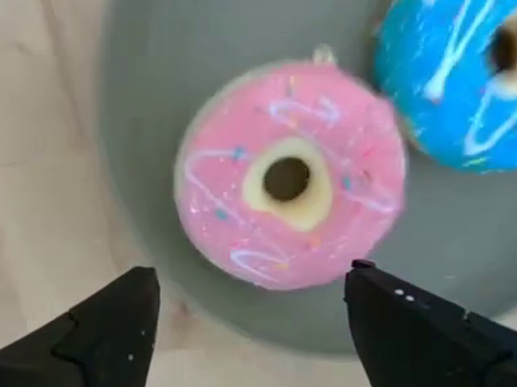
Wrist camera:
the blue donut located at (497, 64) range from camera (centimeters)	13
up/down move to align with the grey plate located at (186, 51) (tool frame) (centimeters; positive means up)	6
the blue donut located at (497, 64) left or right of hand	right
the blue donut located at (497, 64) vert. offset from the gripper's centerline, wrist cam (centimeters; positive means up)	5
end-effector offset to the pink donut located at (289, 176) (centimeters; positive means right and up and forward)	2, 2, 4
